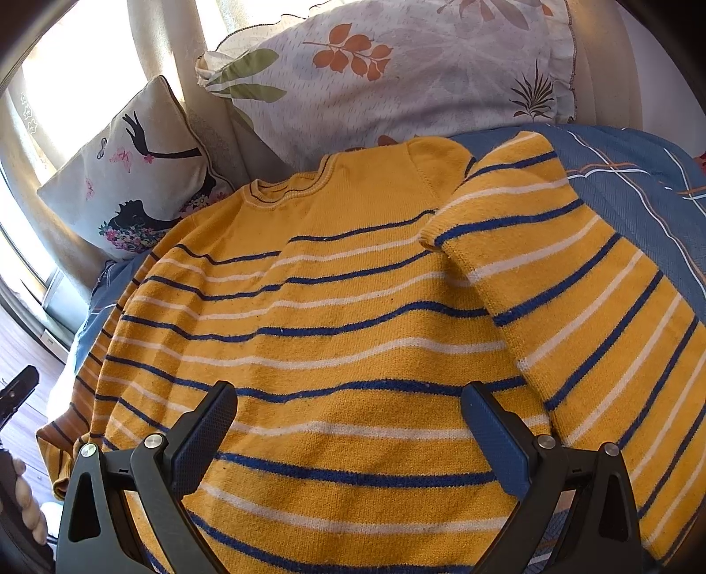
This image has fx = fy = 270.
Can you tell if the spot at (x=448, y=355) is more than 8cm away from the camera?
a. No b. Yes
b
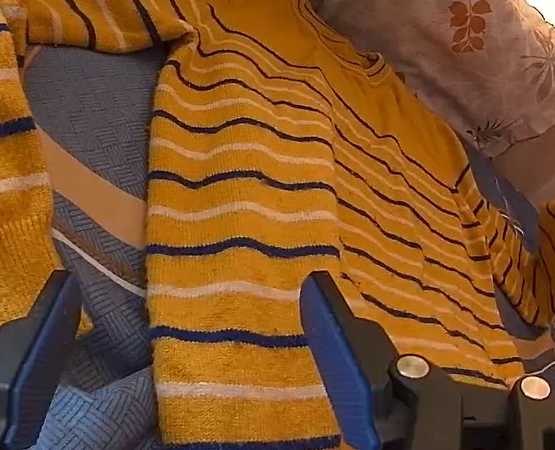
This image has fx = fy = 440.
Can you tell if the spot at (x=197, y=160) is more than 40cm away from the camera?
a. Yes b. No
b
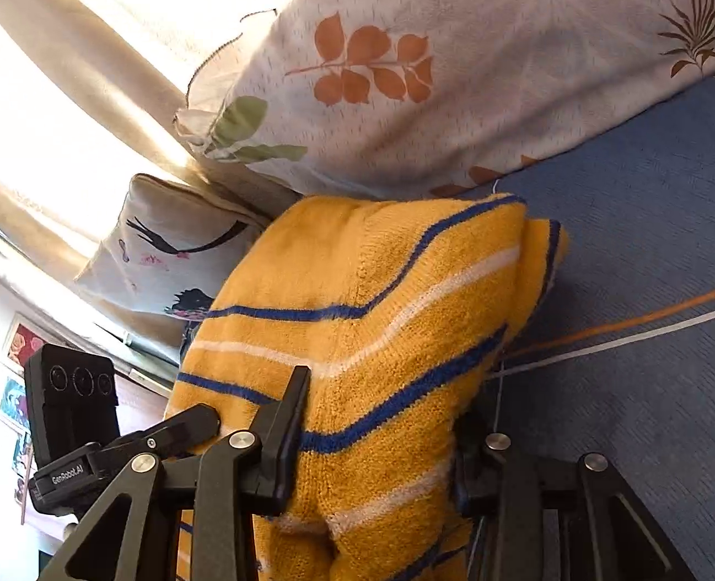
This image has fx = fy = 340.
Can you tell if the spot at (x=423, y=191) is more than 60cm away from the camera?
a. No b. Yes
a
